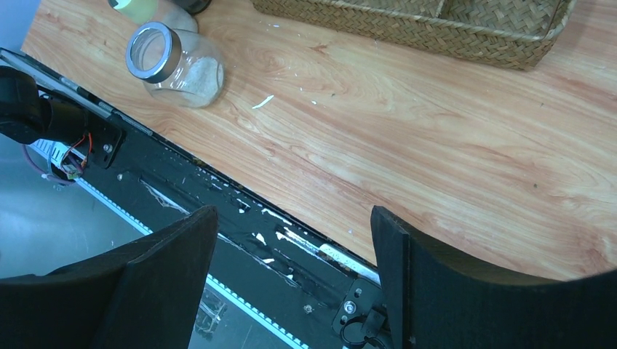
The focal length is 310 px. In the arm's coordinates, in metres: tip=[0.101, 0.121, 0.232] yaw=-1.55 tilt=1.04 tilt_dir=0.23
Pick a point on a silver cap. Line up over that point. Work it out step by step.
Silver cap: at (153, 32)
Going straight down, the gripper lands at: (366, 214)
Offset right in the picture ≈ -0.222 m
Offset up in the picture ≈ 0.208 m
Picture right, in the arm's axes = (cos(yaw), sin(yaw)) = (cos(-1.55), sin(-1.55)) = (0.021, -1.000)
Picture up, in the arm's axes = (-sin(yaw), cos(yaw)) = (1.000, 0.021)
Move = offset right × picture right + offset up × picture up = -0.222 × (0.021, -1.000) + 0.208 × (1.000, 0.021) = (0.203, 0.226) m
Target = tip + move = (0.101, 0.121) + (0.203, 0.226) = (0.304, 0.347) m
Length of the move = √(0.203² + 0.226²) = 0.304 m
Already lined up (within 0.02 m)? 0.304 ≥ 0.02, so no
